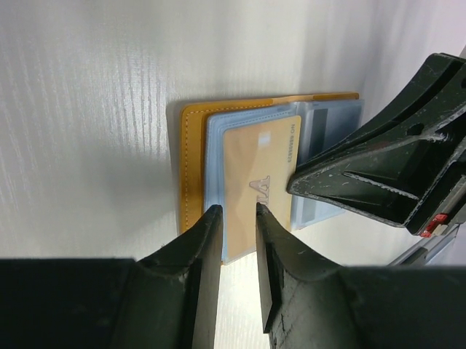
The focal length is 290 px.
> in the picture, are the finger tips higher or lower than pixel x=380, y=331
higher
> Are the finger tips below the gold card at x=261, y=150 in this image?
yes
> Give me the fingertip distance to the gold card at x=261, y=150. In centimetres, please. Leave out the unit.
3.9
